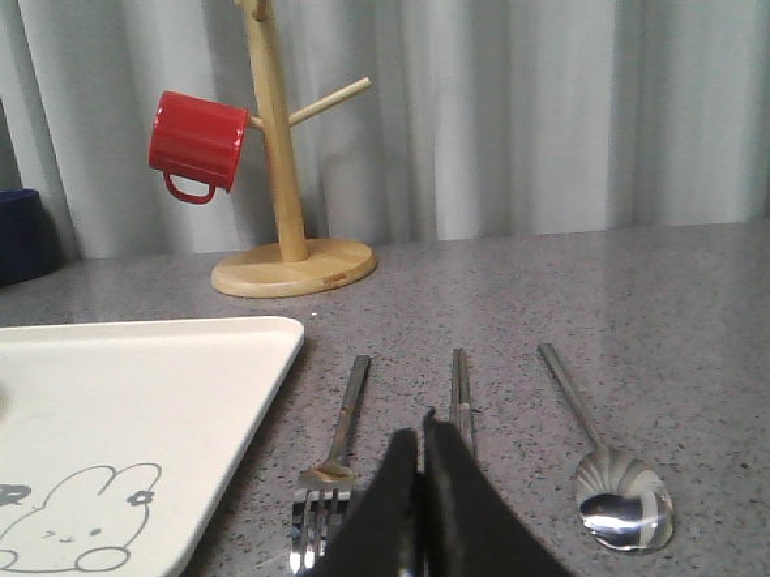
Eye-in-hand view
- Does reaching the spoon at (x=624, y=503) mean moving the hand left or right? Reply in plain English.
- Measured against the claw, the spoon at (x=624, y=503) lies right.
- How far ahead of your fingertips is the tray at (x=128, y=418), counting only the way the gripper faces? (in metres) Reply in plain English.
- The remaining forward travel before the fingers are even with the tray at (x=128, y=418) is 0.212 metres.
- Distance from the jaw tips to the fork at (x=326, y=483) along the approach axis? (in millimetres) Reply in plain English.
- The along-axis distance from the fingertips to the fork at (x=326, y=483) works out to 119 millimetres.
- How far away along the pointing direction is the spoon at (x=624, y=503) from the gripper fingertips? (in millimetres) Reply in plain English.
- Looking down the gripper's axis, the fingertips are behind the spoon at (x=624, y=503) by 112 millimetres.
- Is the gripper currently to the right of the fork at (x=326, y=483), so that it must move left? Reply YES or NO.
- YES
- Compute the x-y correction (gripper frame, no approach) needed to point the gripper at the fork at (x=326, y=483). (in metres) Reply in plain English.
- To line the gripper up with the fork at (x=326, y=483) in its own frame, it should move 0.039 metres to the left and 0.091 metres down.
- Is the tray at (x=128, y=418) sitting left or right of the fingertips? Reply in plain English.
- In the photo, the tray at (x=128, y=418) is found to the left of the gripper.
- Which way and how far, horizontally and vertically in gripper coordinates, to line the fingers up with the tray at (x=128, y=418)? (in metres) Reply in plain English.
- The alignment correction needed for the tray at (x=128, y=418) in the gripper frame is 0.161 metres to the left and 0.116 metres down.
